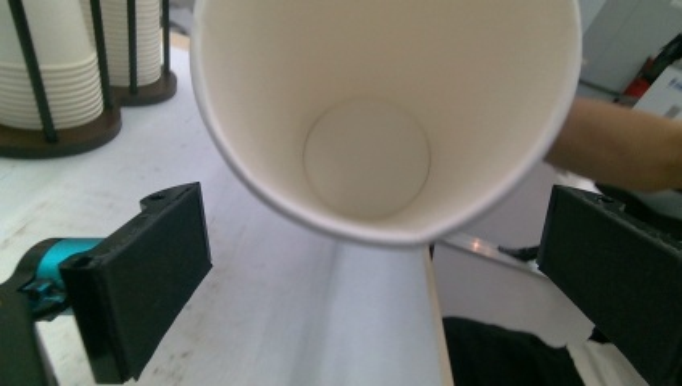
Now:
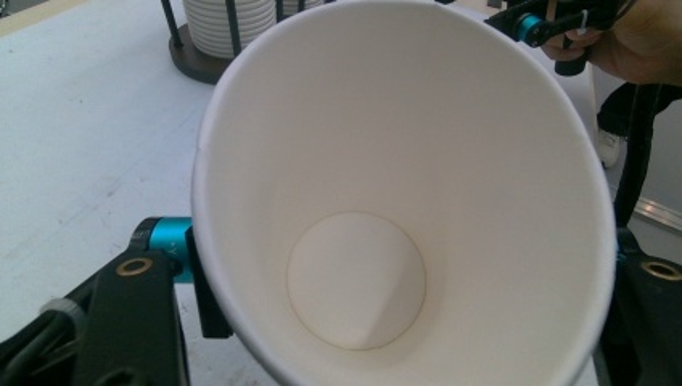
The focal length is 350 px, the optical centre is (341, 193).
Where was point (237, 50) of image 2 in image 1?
[46, 120]
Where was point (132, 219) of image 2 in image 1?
out of view
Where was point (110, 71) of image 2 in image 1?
out of view
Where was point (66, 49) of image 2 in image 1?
out of view
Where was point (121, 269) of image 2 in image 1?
on the gripper
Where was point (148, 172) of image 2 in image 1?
out of view
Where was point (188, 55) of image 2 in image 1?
out of view
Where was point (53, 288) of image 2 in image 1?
out of view
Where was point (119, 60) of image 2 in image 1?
out of view
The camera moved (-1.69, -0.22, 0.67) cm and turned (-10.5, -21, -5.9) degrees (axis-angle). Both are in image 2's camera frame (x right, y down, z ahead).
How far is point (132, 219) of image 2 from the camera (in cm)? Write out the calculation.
Same point in image 1: out of view, so can't triangulate
Estimated depth: about 20.4 cm
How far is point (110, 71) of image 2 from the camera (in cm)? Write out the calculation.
Same point in image 1: out of view, so can't triangulate
Estimated depth: about 28.9 cm
